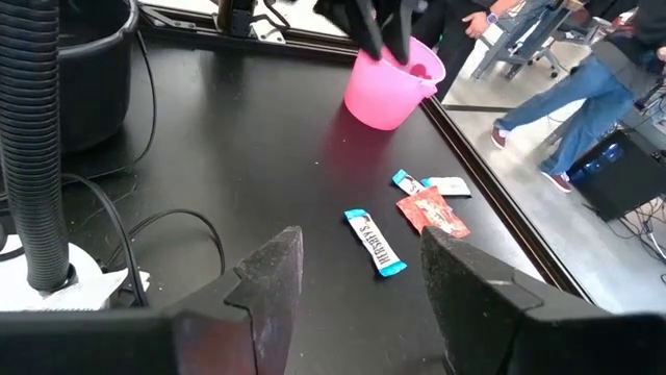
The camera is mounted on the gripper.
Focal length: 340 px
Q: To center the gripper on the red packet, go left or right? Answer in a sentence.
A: The side of the gripper that the red packet is on is the right.
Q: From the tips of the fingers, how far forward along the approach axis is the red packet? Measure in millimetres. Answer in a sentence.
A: Moving straight along its axis, the tool tip reaches the level of the red packet after 335 millimetres.
